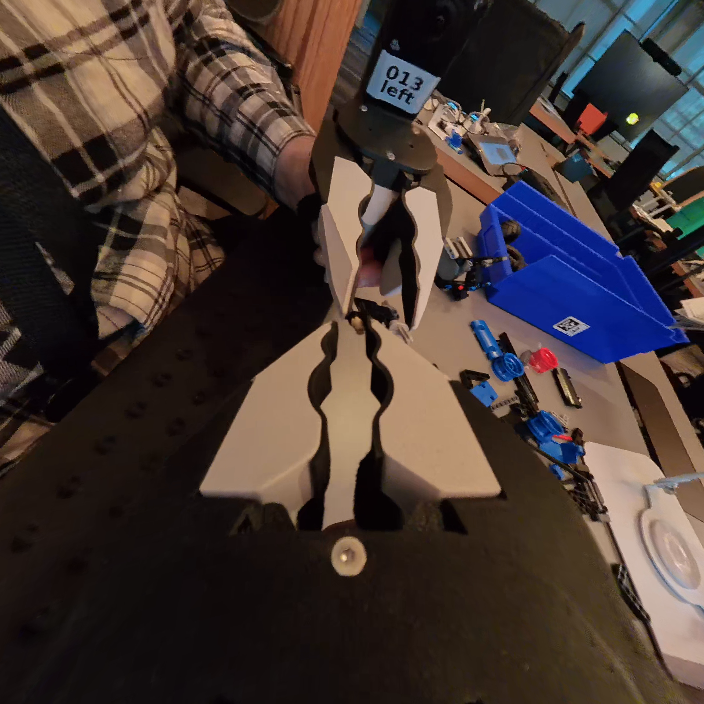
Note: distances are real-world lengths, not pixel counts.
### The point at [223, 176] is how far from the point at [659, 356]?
That's roughly 2.795m.

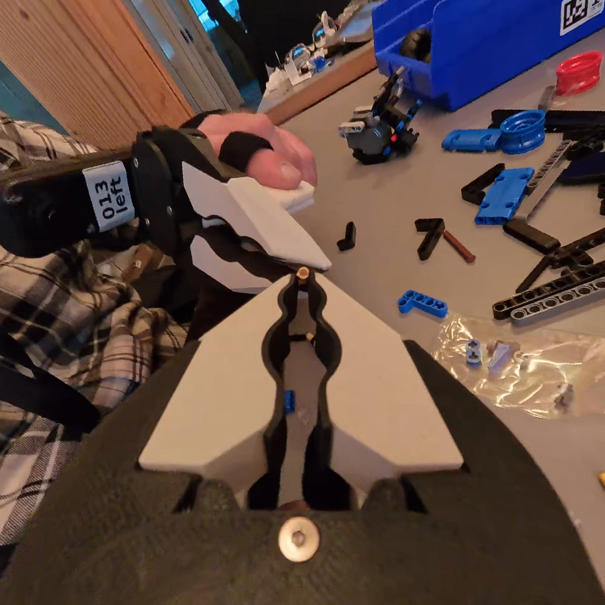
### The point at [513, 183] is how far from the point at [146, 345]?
That's roughly 0.328m.

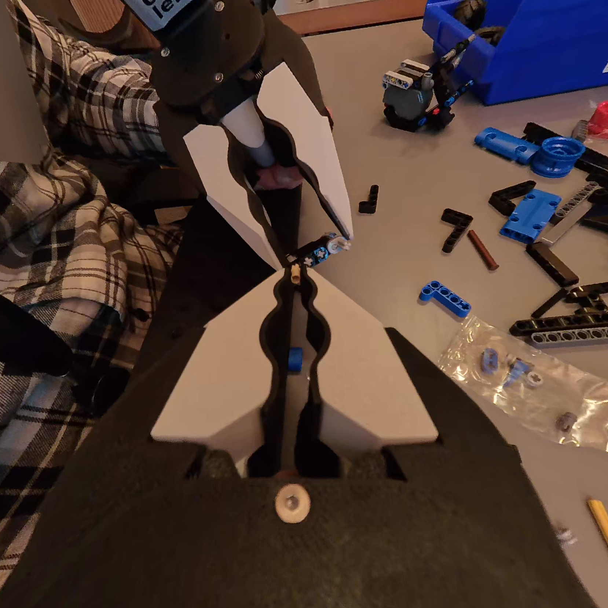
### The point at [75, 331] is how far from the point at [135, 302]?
That's roughly 0.064m.

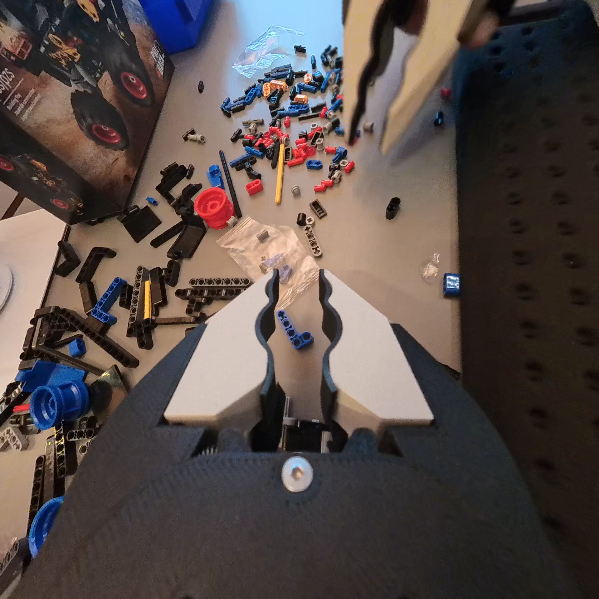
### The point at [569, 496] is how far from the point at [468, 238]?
That's roughly 0.140m.

